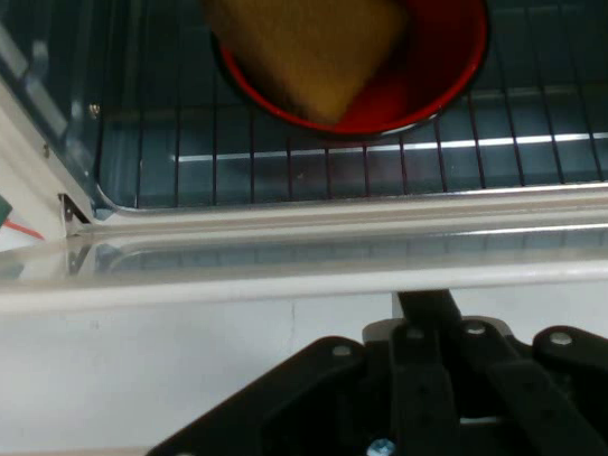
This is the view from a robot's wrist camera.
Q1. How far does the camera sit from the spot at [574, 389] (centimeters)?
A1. The spot at [574, 389] sits about 13.9 centimeters away.

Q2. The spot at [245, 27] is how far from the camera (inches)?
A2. Maybe 13.8 inches.

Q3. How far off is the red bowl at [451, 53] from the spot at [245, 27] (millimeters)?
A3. I'd say 114 millimeters.

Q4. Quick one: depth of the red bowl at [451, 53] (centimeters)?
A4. I'd estimate 37.3 centimeters.

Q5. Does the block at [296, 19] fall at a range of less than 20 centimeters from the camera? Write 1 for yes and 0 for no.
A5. 0

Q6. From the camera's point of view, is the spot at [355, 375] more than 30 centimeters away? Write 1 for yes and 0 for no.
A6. 0

